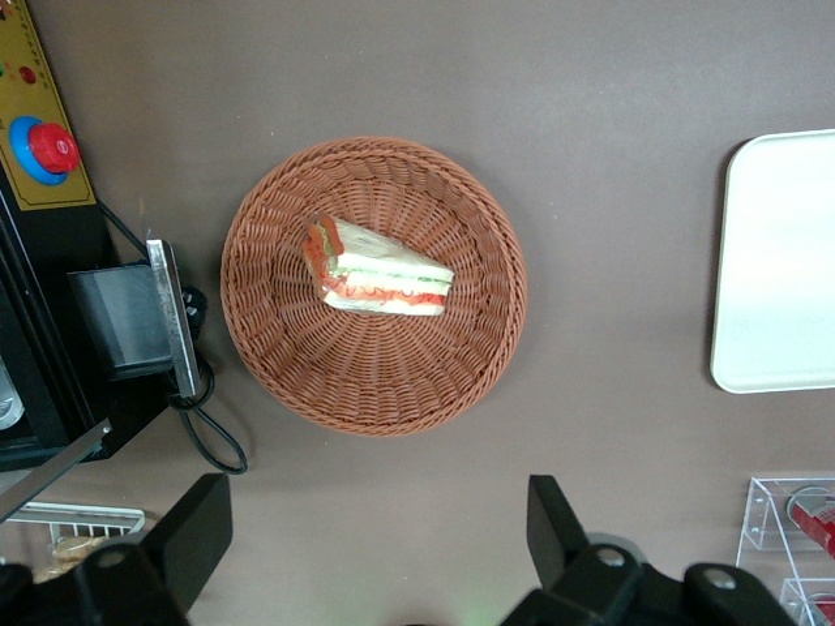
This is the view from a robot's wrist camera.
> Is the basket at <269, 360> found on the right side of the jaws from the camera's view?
nope
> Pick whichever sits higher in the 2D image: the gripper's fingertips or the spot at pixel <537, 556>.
the gripper's fingertips
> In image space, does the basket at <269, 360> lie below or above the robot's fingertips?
above
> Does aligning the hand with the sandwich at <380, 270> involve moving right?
nope
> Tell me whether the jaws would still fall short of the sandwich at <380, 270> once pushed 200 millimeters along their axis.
yep
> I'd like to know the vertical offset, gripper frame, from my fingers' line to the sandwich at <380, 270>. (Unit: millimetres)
up 49
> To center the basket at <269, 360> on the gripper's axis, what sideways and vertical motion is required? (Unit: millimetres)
left 142, down 49
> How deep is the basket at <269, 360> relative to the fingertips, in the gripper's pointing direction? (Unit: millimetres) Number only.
354
